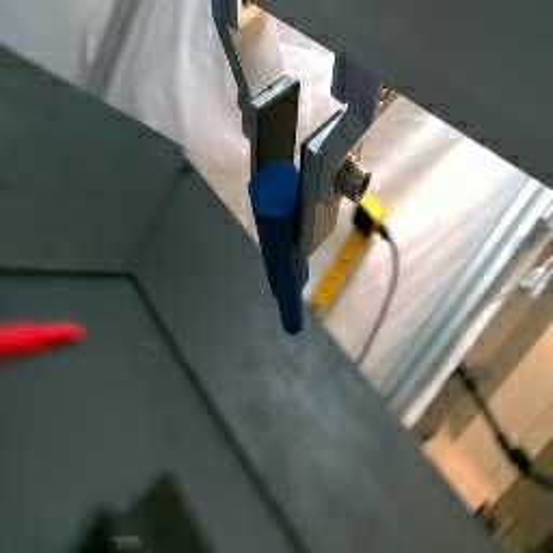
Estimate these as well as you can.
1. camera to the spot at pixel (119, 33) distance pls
That's 88.0 centimetres.
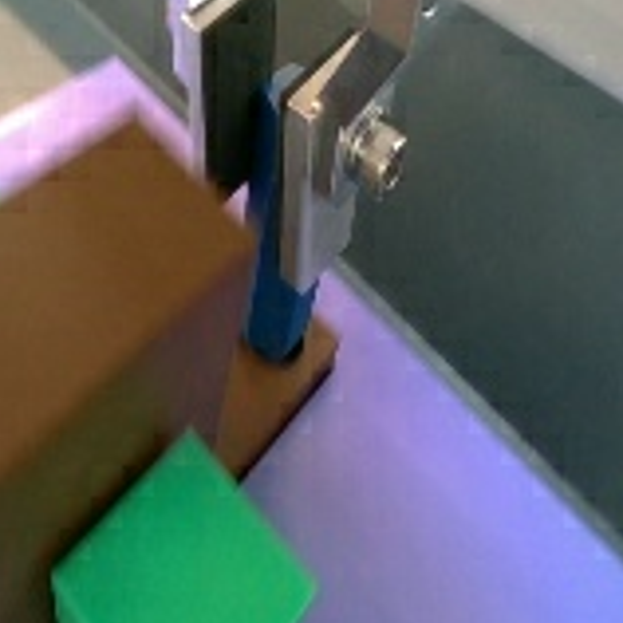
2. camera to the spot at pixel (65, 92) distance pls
That's 22.3 centimetres.
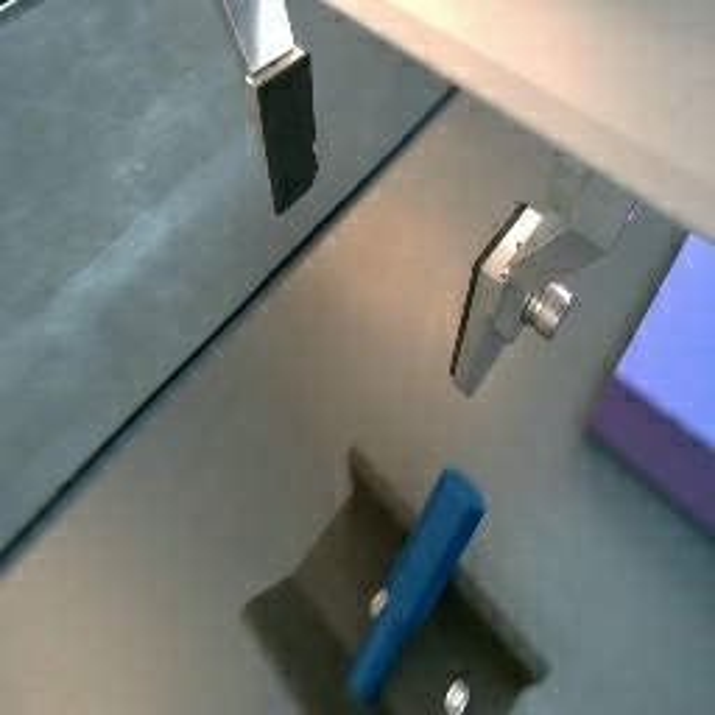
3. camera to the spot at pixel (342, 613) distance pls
That's 24.3 centimetres.
